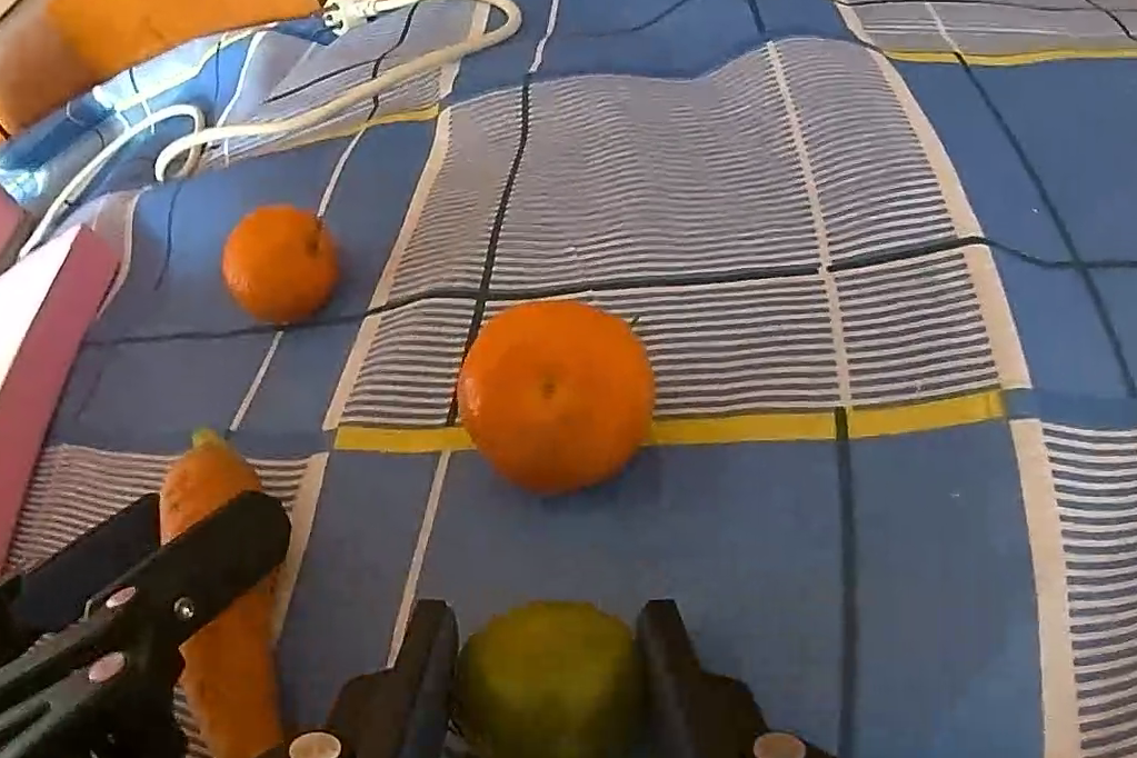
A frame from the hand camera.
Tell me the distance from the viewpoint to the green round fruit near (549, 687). About 9.8 cm
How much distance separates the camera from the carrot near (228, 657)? About 13.4 cm
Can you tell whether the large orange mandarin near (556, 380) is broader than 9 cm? Nope
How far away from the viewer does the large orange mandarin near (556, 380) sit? About 12.7 cm
